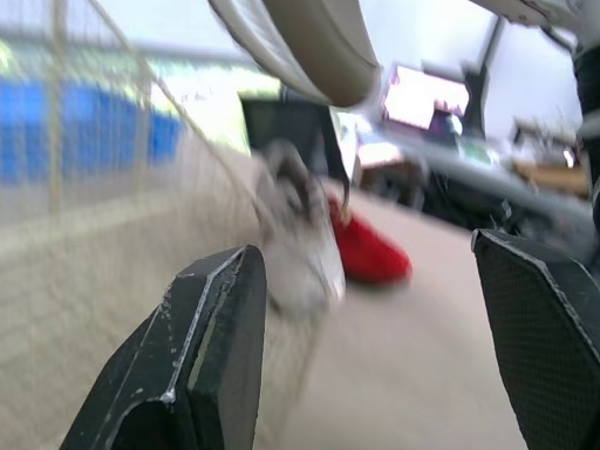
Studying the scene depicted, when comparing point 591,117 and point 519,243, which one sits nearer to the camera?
point 519,243

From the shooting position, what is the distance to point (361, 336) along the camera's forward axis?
0.38 m

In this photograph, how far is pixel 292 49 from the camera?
219mm

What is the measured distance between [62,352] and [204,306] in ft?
0.85

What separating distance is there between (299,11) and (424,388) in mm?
266

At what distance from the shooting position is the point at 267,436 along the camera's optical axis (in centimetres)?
26.6

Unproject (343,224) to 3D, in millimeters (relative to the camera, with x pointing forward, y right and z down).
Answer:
(474, 46, -1)

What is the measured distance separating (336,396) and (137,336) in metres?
0.27

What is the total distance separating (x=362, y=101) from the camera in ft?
0.78

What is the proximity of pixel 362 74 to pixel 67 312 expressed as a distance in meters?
0.24

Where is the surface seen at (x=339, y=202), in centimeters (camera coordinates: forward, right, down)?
(48.8, 4.2, -2.4)

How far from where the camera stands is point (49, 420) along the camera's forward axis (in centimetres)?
24.3

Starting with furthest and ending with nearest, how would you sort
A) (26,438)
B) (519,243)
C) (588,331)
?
1. (26,438)
2. (519,243)
3. (588,331)

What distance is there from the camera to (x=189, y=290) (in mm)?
72

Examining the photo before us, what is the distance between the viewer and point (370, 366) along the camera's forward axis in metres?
0.35

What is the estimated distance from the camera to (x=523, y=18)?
0.906 ft

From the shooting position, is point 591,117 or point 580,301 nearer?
point 580,301

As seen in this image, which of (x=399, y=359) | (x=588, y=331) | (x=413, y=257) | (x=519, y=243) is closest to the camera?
(x=588, y=331)

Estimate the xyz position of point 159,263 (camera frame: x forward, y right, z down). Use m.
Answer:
(0.404, -0.119, 0.033)

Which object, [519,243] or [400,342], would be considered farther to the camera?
[400,342]

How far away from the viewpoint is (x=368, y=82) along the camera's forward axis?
232 mm

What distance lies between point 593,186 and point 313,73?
0.17m

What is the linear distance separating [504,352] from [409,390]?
0.26 meters
